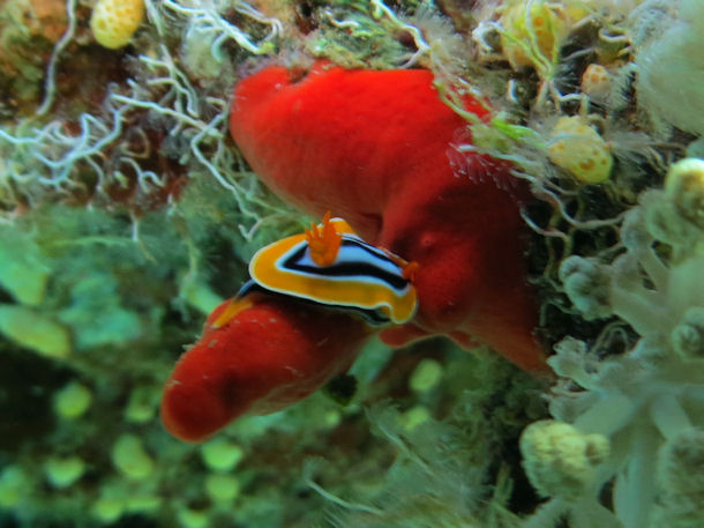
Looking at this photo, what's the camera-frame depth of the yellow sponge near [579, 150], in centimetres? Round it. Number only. 19
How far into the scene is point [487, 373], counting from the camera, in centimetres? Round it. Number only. 26
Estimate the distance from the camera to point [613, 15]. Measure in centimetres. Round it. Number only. 20
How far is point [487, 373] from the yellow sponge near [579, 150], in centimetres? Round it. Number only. 9
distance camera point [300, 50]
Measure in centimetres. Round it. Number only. 24
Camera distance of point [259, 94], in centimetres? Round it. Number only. 25
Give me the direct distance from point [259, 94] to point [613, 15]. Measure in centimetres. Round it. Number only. 11
